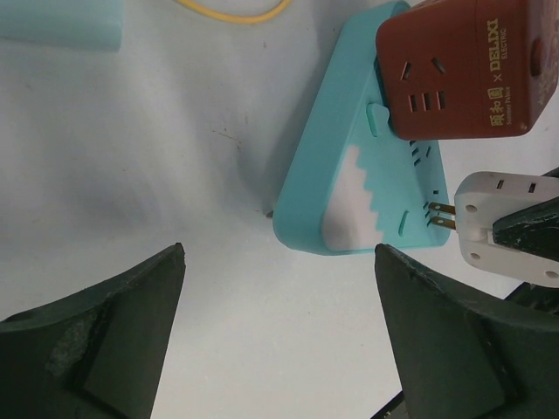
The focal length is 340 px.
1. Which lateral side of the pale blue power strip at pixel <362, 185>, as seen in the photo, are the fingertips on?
left
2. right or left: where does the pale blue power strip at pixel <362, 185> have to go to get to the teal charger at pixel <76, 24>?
left
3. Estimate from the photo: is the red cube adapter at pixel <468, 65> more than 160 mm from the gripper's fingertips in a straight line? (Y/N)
N
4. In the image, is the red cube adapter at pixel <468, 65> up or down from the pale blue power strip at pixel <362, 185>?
up
